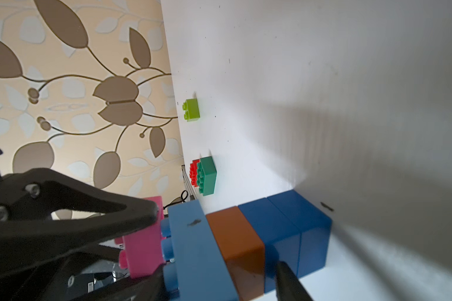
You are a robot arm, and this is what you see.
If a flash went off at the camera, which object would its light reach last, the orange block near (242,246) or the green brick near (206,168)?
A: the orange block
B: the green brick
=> B
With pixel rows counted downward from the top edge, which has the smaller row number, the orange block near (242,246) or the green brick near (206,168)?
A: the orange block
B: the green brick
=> B
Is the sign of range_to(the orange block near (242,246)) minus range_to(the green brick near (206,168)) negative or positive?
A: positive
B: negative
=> B
